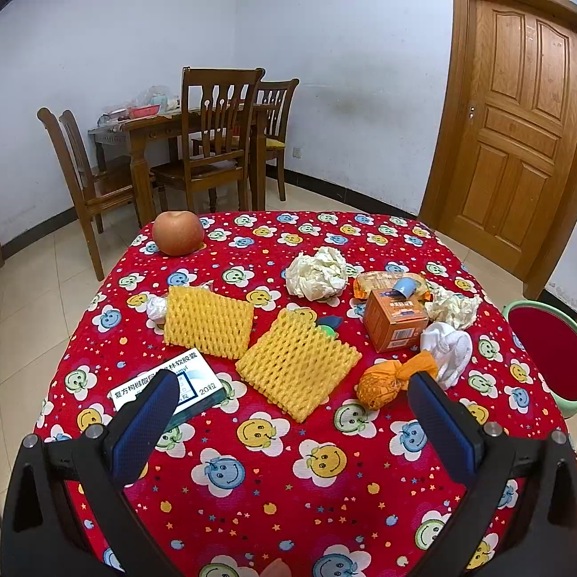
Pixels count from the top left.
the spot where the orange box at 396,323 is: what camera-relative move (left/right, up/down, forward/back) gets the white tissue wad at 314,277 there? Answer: right: 6.8 centimetres, down: 4.3 centimetres, back: 6.2 centimetres
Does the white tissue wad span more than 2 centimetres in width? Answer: yes
